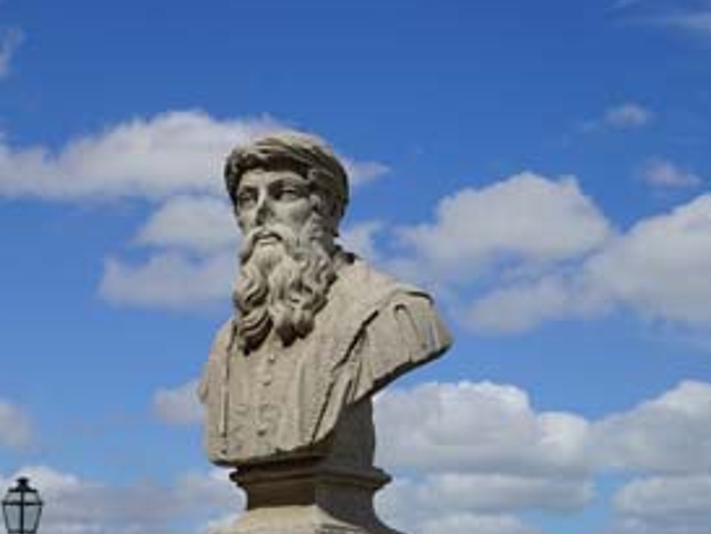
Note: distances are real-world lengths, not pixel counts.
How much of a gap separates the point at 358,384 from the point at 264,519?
1.92ft

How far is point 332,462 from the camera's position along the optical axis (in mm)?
6087

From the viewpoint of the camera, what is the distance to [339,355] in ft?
20.0

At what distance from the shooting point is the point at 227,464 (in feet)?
20.7

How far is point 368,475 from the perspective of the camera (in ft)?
20.6

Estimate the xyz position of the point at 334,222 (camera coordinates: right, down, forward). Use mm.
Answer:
(-80, -166, 6536)

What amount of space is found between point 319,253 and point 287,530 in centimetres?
103

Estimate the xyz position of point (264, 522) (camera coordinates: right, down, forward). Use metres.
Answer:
(-0.32, 0.90, 6.11)

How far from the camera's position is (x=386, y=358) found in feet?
19.9

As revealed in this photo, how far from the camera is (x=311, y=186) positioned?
6435 millimetres

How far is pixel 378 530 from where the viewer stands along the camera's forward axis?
6307 mm

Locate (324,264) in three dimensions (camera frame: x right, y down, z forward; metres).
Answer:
(-0.12, -0.01, 6.34)

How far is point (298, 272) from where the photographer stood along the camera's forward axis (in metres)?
6.29

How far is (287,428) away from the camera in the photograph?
608 cm
